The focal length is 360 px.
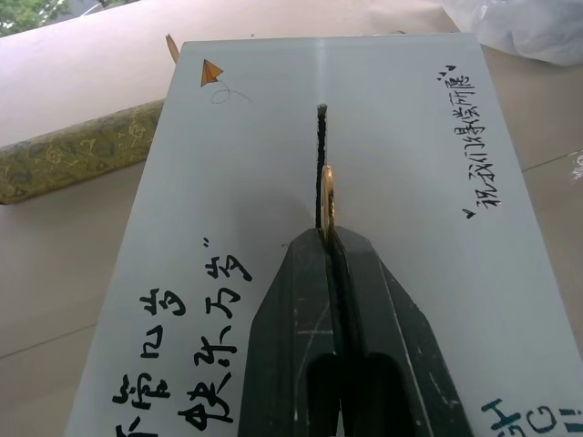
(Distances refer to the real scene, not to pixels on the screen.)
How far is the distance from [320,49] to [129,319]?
0.124 meters

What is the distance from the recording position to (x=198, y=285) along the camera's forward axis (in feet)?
0.346

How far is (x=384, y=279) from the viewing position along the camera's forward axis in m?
0.073

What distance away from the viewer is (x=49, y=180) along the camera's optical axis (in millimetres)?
291

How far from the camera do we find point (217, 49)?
156 millimetres

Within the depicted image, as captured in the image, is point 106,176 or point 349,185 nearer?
point 349,185

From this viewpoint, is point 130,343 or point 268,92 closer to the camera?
point 130,343

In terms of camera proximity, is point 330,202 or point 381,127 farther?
point 381,127

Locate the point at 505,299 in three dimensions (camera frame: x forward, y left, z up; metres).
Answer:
(0.098, -0.058, -0.022)

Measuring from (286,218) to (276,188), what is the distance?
0.012 m

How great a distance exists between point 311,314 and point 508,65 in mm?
373

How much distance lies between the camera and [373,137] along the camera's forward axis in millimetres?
126

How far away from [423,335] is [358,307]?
0.012 m

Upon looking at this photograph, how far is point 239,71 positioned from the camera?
5.79 inches

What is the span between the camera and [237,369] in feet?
0.306

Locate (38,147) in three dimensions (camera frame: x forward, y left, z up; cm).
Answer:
(27.5, 19.6, 5.5)

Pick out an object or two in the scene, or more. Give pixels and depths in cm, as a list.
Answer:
- gold coin [328,197]: 10.5 cm

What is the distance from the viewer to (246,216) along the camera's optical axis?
11.5 centimetres
